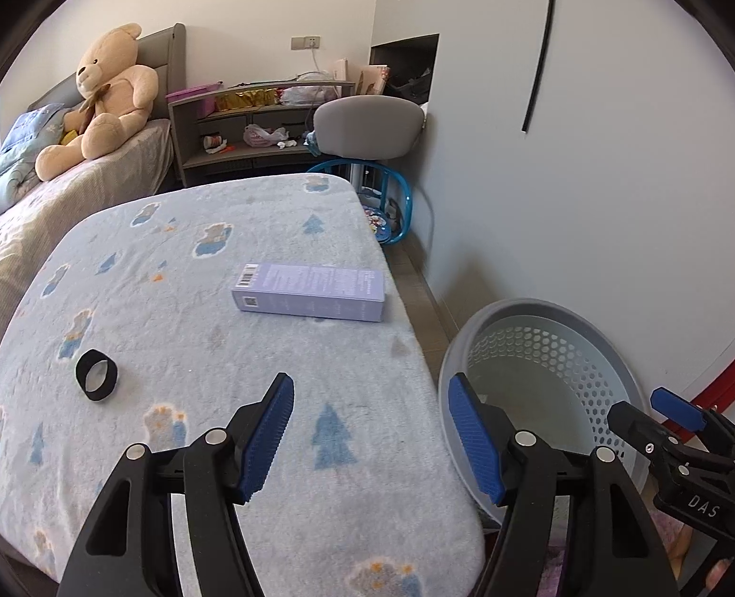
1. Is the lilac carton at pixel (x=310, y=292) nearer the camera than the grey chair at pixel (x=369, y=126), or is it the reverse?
lilac carton
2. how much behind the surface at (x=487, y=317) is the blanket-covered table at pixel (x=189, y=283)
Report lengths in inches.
1.7
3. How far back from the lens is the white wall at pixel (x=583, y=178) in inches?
13.6
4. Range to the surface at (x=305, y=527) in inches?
6.0
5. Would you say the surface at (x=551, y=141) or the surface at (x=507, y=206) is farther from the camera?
surface at (x=507, y=206)
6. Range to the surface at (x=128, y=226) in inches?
15.9
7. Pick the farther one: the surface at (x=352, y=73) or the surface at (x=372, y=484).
surface at (x=352, y=73)
